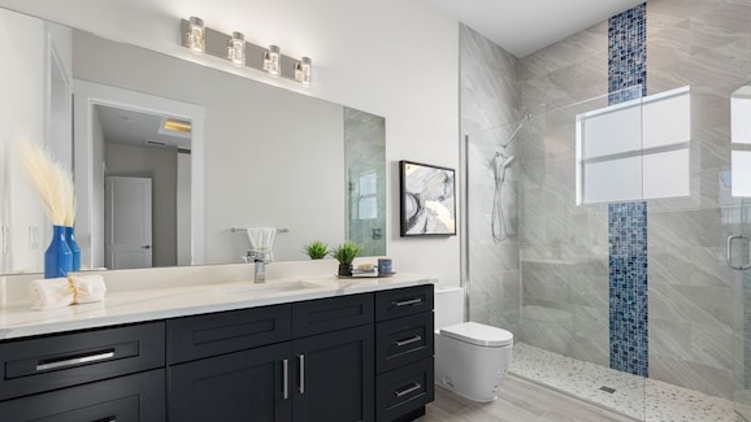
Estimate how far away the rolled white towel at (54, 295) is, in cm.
118.1
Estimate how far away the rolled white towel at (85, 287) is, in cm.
128.2
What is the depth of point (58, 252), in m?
1.31
